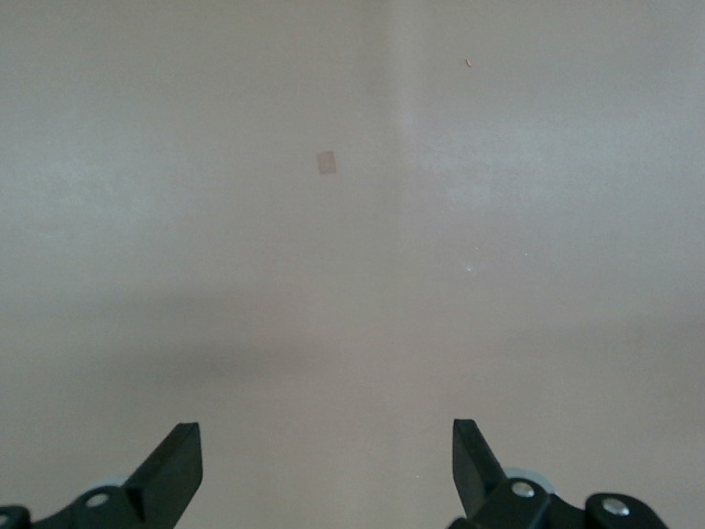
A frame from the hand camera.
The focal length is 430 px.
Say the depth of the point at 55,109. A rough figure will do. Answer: Close to 56 centimeters.
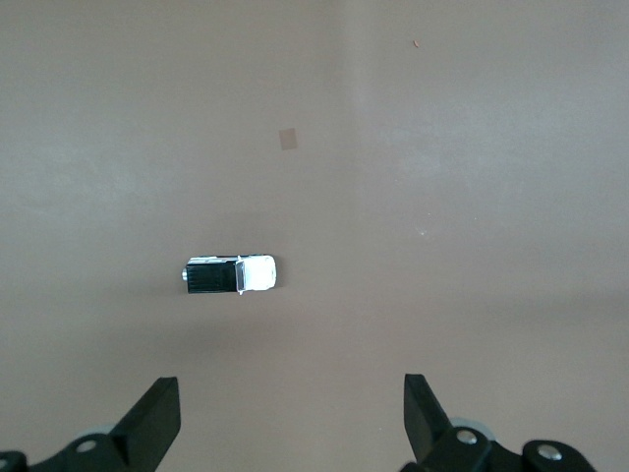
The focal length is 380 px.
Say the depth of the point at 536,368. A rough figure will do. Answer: Close to 59 centimeters.
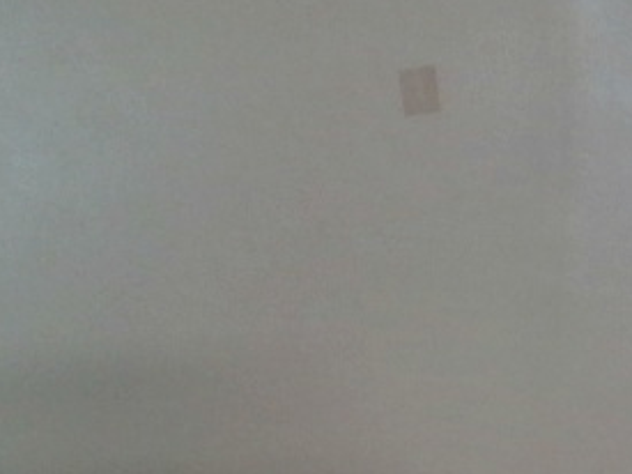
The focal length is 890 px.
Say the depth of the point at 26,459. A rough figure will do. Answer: Close to 63 centimeters.
